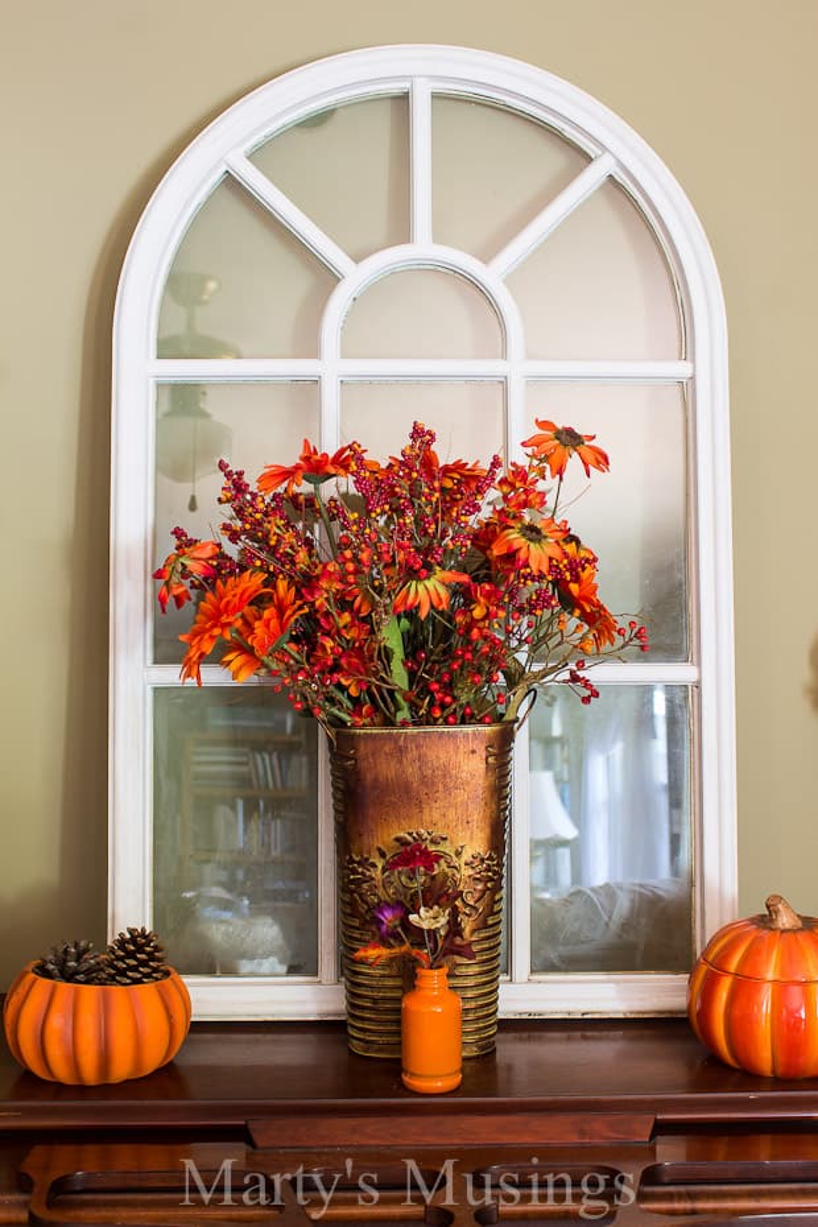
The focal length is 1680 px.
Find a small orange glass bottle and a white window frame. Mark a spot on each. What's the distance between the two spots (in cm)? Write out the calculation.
Small orange glass bottle: pixel (432, 1033), depth ≈ 149.3 cm
White window frame: pixel (517, 370), depth ≈ 171.1 cm
Offset across the image ≈ 62.8 cm
Depth offset = 171.1 - 149.3 = 21.8 cm
Total distance = sqrt(offset across the image^2 + depth offset^2) = sqrt(62.8^2 + 21.8^2) = 66.5 cm
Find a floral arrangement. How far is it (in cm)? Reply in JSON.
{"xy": [400, 582], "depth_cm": 148.8}
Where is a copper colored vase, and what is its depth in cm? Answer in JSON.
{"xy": [472, 846], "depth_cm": 155.6}
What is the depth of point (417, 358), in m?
1.722
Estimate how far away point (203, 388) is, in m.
1.715
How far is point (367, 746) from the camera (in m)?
1.549
